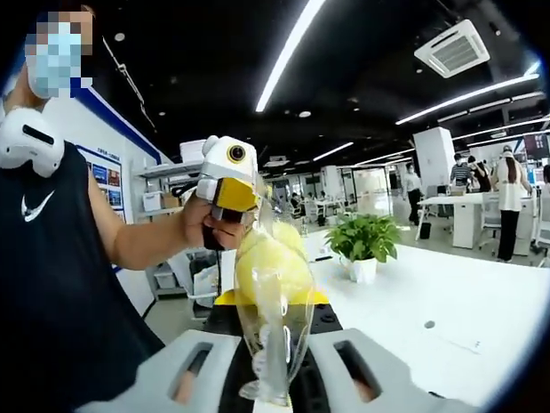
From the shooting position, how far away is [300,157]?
569.9cm

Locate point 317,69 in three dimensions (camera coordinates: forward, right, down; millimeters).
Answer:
(1993, 582, -1838)

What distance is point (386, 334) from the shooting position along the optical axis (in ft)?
1.302

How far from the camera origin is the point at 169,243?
28.3cm

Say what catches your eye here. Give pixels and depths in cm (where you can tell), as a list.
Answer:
- soft yellow silicone block (267,255)
- potted plant (365,241): 72.0 cm
- clear plastic bag (275,349)
- white table (450,304)

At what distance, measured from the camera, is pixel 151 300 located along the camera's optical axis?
194.1 centimetres

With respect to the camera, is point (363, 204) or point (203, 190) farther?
point (363, 204)

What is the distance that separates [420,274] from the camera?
0.643 meters

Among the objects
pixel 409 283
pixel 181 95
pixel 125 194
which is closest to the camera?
pixel 409 283

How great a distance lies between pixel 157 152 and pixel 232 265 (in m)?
3.112

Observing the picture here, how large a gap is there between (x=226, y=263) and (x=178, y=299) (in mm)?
1492

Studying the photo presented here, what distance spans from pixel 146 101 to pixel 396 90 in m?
4.043

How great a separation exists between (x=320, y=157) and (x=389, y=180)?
246.4 centimetres

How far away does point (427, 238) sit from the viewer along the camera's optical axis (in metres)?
2.744

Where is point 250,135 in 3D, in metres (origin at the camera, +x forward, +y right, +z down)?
(4.066, -0.570, -1.622)

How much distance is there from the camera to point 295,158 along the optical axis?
5699mm

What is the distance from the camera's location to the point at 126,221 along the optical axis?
178.5 cm

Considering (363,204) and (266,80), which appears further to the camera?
(363,204)
